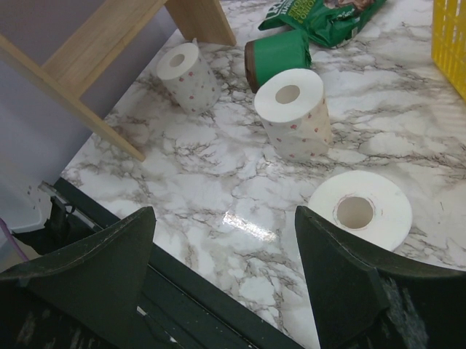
Prompt: Would shifting the green-wrapped paper towel roll near column 272, row 54 to the right, in the camera's view, reduce its clearance from the white roll near column 183, row 70?
(A) no (B) yes
Response: (A) no

Prompt: If a reach ended at the white roll near column 183, row 70 instead of the green-wrapped paper towel roll near column 272, row 54, which way must the arm go to fix it, left or right?
(A) right (B) left
Response: (A) right

